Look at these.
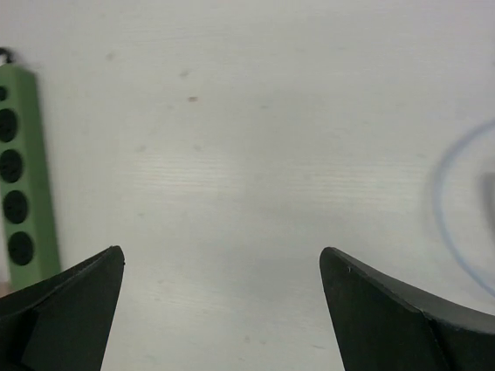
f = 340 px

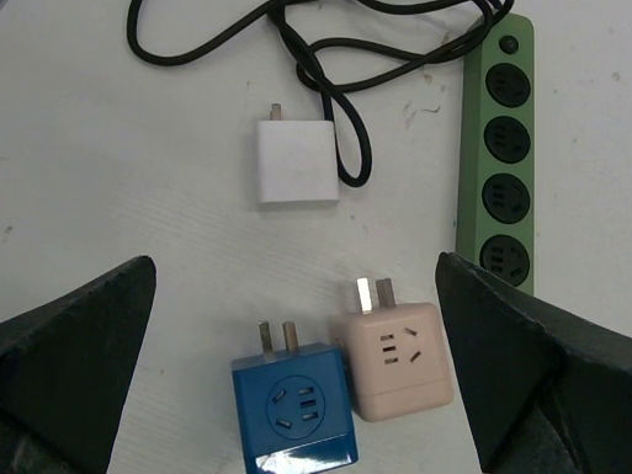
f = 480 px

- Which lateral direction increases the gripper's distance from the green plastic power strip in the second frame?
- left
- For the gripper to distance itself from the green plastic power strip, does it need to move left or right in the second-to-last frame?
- right
